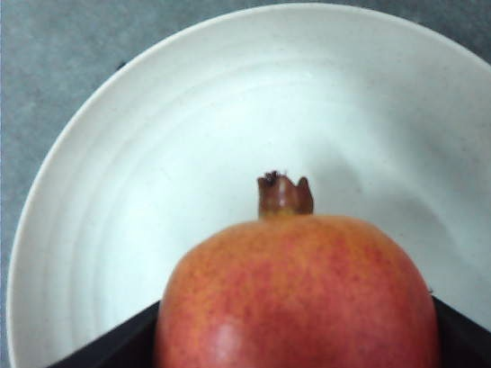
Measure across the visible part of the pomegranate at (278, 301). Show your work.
Real span ≈ 6.7 cm
Opposite edges: (161, 301), (432, 301)
Apparent span = 432 - 161 = 271 px
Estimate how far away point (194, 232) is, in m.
0.163
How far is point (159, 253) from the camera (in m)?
0.164
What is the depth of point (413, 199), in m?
0.153
